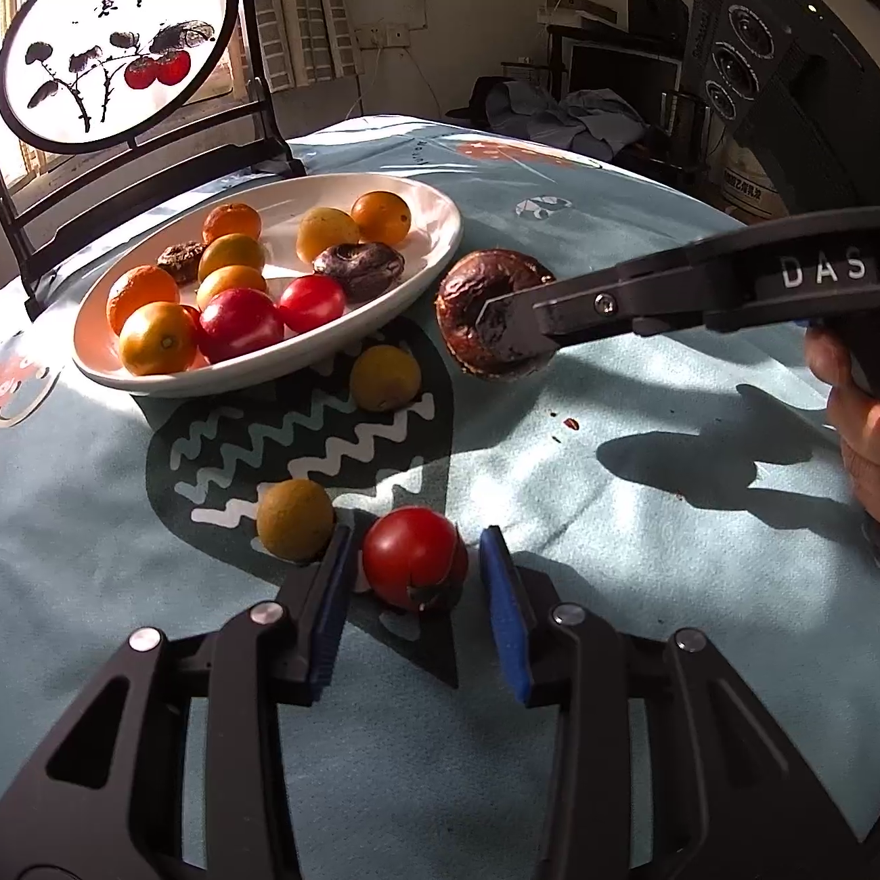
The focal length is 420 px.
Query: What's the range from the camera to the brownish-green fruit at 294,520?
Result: 0.122 m
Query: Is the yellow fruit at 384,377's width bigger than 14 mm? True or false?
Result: true
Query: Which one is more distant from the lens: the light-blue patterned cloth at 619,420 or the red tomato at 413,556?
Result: the light-blue patterned cloth
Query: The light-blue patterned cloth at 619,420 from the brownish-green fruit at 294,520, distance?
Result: 0.133 m
